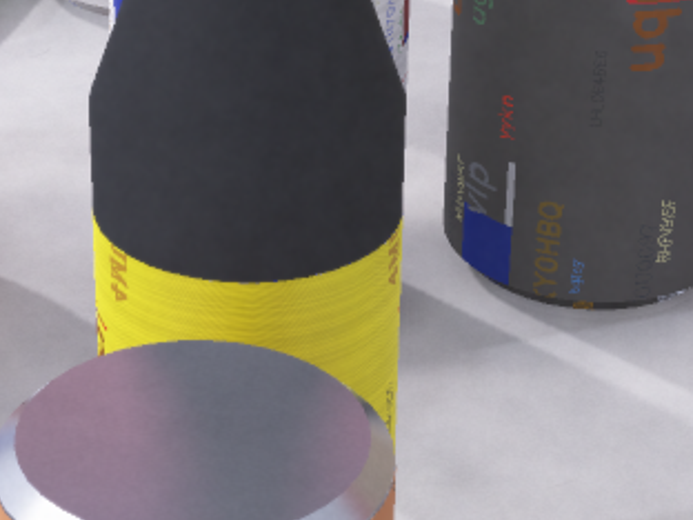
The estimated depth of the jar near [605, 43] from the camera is 25.3 inches.
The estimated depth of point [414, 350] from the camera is 26.4 inches.
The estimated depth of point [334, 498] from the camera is 15.8 inches.
